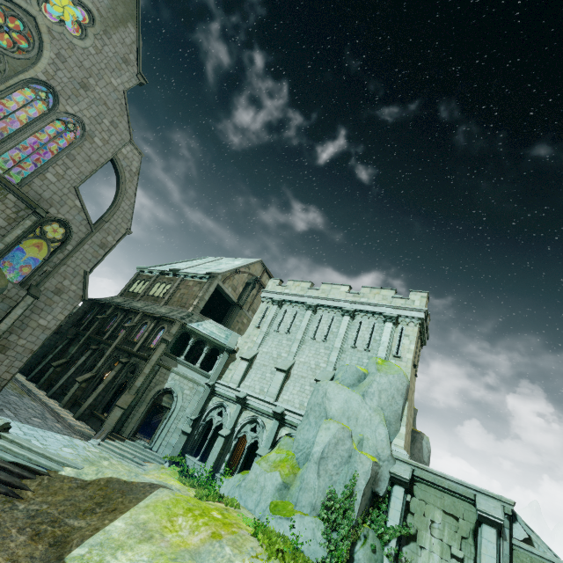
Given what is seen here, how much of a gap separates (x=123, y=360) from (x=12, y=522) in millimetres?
14247

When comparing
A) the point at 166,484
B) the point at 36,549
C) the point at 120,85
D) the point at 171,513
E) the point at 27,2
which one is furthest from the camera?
the point at 120,85

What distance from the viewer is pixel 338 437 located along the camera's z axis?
13914 mm

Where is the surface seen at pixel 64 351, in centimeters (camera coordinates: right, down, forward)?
(-2087, 673, 2709)

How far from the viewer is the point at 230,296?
93.9ft

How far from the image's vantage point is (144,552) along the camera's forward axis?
8.62 m

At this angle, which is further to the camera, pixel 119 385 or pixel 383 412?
pixel 119 385

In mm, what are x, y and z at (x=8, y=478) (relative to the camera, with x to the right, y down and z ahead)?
(-10022, 7214, 10328)

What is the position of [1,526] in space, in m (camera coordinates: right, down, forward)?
(-8.34, 7.30, 8.38)

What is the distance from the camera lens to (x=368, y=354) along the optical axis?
19.2m

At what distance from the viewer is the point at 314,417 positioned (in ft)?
53.3

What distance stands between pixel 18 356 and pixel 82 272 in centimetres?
683

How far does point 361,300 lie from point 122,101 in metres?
25.5

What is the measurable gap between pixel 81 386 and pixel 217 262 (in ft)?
57.3

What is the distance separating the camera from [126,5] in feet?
75.5

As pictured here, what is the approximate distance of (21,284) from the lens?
1894 cm

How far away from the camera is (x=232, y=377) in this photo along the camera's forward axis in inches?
848

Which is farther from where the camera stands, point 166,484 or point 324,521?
point 166,484

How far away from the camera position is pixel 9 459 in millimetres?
11000

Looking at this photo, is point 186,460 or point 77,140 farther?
point 77,140

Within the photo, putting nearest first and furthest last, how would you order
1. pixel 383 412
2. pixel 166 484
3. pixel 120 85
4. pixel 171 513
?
pixel 171 513, pixel 166 484, pixel 383 412, pixel 120 85

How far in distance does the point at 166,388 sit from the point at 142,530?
12.2 metres

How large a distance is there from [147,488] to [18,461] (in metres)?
5.05
